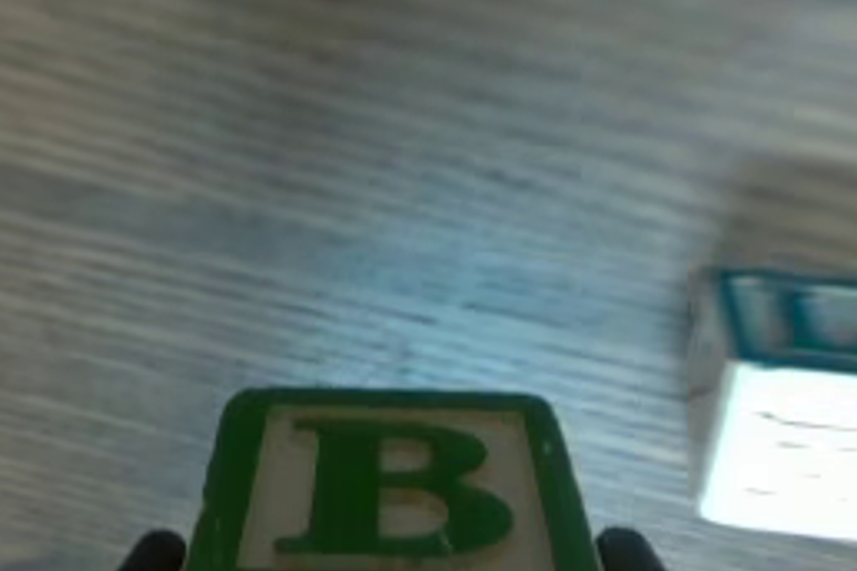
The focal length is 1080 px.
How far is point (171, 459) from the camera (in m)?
0.22
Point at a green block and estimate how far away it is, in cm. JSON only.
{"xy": [393, 499], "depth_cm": 8.8}
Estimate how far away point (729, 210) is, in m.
0.18
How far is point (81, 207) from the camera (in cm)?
19.5
